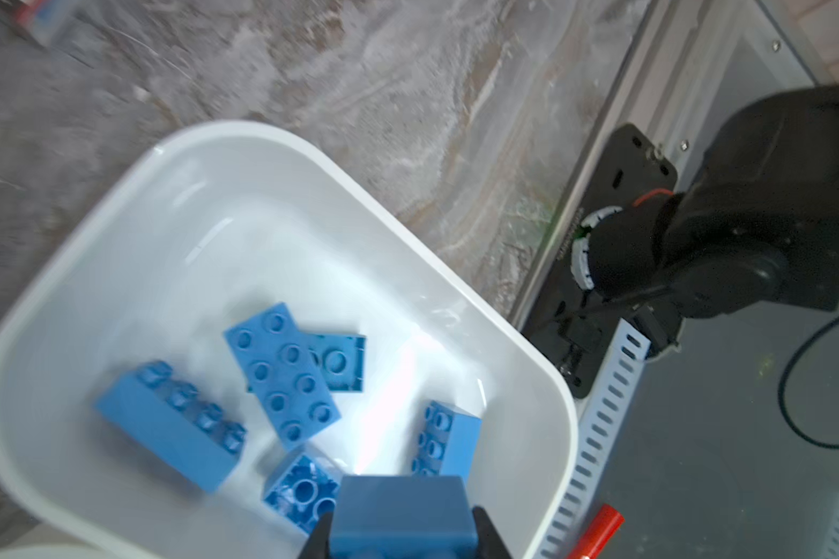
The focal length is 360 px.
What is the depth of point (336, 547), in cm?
7.3
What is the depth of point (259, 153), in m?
0.155
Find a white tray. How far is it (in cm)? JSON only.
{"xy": [234, 224], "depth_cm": 19.9}
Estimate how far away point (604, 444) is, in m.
0.292
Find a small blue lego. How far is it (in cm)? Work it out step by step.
Pixel: (448, 438)
Opposite edges: (419, 436), (474, 449)
Size in pixels = √((474 - 419)² + (449 - 436)²) = 57 px
Real size ≈ 3.5 cm
Distance from the camera = focal length × real size / size in pixels = 360 × 3.5 / 57 = 22.1 cm
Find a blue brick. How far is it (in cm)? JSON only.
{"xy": [151, 404], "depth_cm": 16.1}
